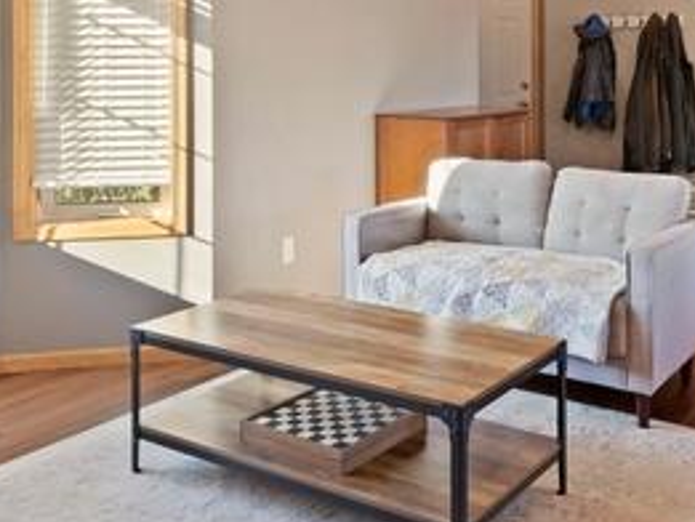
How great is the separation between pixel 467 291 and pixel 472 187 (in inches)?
31.0

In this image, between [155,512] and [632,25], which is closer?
[155,512]

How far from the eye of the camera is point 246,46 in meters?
4.15

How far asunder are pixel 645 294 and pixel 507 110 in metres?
2.41

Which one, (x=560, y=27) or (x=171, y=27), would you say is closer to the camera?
(x=171, y=27)

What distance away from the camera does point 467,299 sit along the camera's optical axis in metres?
3.43

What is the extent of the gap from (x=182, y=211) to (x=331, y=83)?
3.47ft

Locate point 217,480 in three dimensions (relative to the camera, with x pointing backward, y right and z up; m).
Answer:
(-2.92, -0.38, -0.64)

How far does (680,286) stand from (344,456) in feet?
4.80

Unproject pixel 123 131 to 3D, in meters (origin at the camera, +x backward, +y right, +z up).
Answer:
(-4.05, -0.94, 0.56)

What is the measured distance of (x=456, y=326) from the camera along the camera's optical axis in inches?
111

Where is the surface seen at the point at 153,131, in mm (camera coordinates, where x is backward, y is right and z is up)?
(-4070, -823, 565)

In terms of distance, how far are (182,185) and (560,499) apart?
2.17 metres

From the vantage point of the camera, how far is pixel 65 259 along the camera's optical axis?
4.07m

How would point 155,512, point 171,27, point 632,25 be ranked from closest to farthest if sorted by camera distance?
point 155,512 < point 171,27 < point 632,25

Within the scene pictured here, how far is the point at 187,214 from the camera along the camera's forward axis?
13.5 ft

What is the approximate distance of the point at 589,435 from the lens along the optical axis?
3150 mm

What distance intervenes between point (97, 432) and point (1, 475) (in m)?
0.37

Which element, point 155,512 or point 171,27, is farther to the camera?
point 171,27

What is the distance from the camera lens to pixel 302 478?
2531 mm

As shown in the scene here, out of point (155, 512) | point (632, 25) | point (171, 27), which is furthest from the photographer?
point (632, 25)

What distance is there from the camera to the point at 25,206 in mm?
3994

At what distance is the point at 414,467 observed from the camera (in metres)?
2.54
